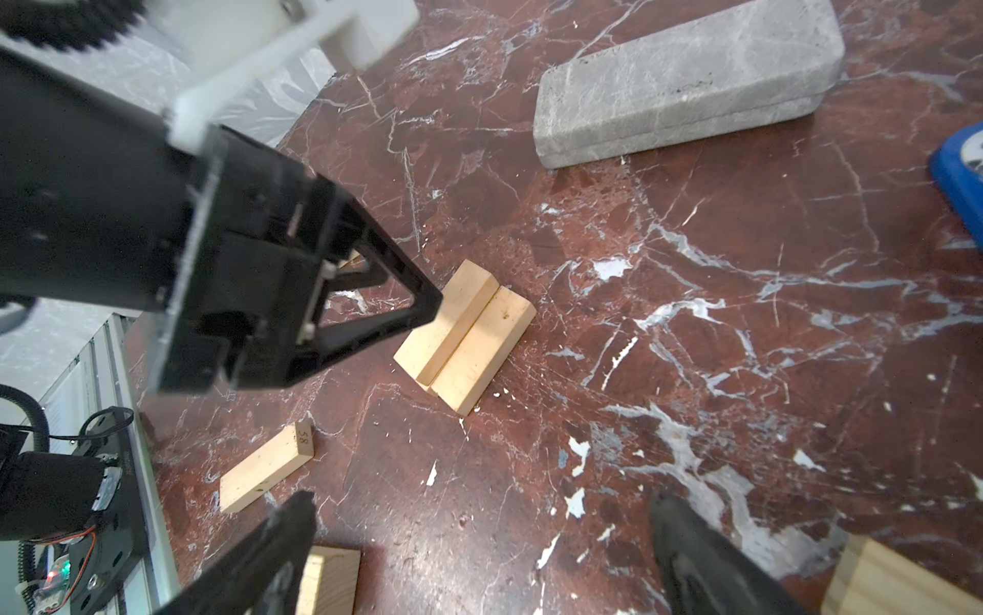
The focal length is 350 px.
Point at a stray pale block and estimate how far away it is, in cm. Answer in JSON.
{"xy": [462, 381], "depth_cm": 20.6}
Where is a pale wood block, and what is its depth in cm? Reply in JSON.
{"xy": [878, 583], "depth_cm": 11.1}
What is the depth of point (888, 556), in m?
0.112
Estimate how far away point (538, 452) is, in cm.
18.6
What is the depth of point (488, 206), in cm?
27.9
